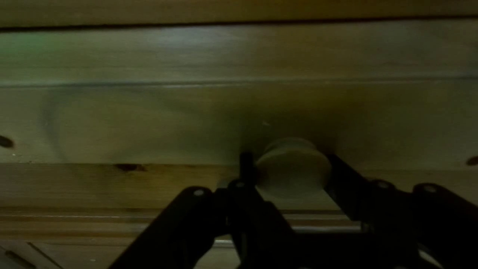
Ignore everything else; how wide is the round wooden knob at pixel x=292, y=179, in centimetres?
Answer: Maybe 3.9 centimetres.
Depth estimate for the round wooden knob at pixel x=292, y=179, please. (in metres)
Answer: Maybe 0.146 metres.
